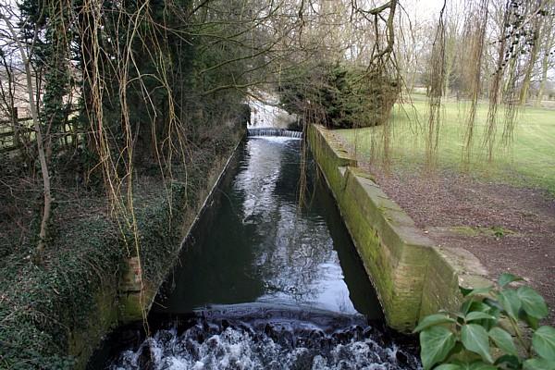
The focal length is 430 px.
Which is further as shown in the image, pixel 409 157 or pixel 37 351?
pixel 409 157

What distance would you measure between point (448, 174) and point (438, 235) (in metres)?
4.39

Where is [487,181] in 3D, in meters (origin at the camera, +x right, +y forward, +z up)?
(4.49, 9.25, 0.07)

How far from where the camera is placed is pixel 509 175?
32.1 feet

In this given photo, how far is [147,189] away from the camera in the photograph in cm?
728

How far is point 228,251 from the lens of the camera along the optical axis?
8.02 metres

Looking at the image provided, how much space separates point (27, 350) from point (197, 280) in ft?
12.3

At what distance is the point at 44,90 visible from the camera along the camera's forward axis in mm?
4988

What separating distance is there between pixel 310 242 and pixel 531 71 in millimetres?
5451

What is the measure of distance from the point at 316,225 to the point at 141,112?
172 inches

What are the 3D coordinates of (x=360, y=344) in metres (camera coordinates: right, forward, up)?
(1.00, 5.26, -1.93)

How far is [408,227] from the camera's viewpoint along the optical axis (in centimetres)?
589

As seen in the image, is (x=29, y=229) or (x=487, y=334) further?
(x=29, y=229)

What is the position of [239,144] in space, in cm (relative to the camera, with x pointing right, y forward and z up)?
(-168, 1903, 176)

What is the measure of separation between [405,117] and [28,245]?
14.1ft

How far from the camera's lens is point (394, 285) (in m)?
5.45

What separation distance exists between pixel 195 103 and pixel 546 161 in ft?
29.6

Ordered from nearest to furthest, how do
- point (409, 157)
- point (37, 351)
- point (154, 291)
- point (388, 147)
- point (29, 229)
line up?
point (37, 351)
point (388, 147)
point (29, 229)
point (154, 291)
point (409, 157)

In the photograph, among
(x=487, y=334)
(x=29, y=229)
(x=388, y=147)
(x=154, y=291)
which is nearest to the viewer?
(x=487, y=334)

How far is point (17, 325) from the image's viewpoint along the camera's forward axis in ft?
11.0

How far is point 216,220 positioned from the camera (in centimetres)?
975

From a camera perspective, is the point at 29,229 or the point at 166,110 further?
the point at 166,110

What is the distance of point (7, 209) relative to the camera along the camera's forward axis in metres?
5.34
